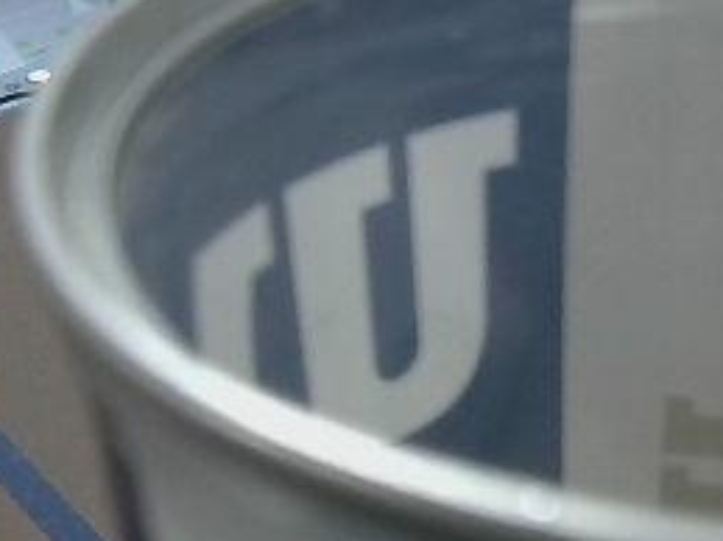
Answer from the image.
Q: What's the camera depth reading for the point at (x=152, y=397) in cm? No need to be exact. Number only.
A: 9
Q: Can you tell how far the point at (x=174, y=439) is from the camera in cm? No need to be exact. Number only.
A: 9
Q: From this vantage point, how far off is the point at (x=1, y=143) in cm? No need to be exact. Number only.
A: 54
